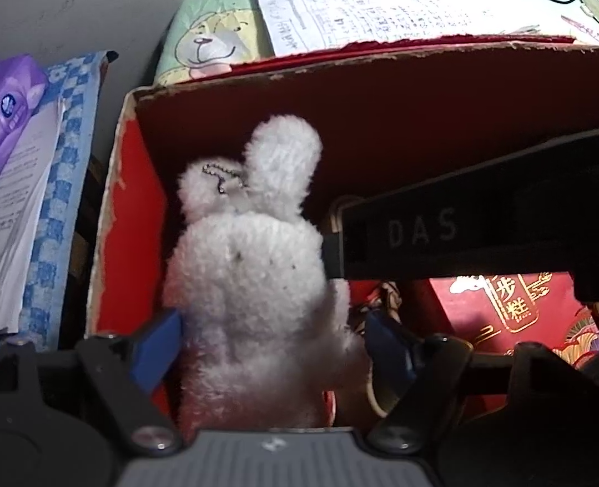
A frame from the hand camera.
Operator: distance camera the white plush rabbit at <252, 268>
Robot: 146 mm.
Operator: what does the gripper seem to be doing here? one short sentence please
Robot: it seems to be picking up a soft toy from a box or putting it in.
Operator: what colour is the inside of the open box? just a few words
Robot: dark red
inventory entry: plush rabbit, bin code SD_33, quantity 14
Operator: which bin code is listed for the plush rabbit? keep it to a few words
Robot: SD_33
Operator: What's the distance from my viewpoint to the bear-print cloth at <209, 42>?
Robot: 404 mm.
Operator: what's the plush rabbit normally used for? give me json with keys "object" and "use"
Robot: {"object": "plush rabbit", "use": "playing with, cuddling or decoration"}
